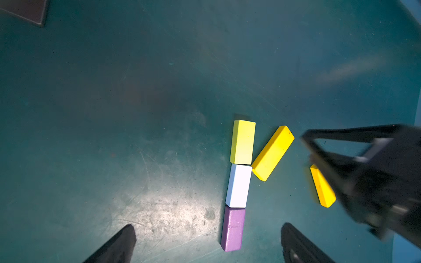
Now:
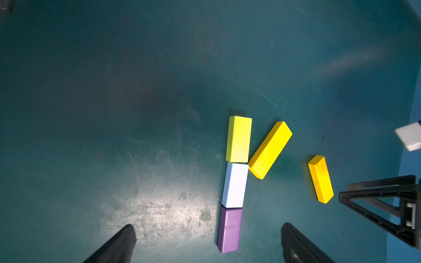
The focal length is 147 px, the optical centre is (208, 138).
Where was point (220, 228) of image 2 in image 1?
[223, 227]
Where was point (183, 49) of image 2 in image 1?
[192, 57]
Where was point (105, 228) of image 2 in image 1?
[116, 222]
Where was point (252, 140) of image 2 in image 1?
[256, 143]
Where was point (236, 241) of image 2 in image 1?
[239, 240]
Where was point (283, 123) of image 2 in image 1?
[285, 127]
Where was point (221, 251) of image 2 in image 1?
[224, 250]
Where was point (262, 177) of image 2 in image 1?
[264, 179]
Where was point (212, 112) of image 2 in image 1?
[218, 115]
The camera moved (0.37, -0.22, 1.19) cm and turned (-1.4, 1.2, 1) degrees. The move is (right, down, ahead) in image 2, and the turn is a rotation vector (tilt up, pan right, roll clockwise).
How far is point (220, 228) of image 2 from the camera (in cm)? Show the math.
Match in image 1: (223, 227)
Lens distortion: small, but non-square pixels can throw off triangulation
Estimated depth ≈ 21.6 cm
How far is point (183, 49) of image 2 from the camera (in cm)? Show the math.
Match in image 1: (192, 57)
Lens distortion: small, but non-square pixels can throw off triangulation
Estimated depth ≈ 17.5 cm
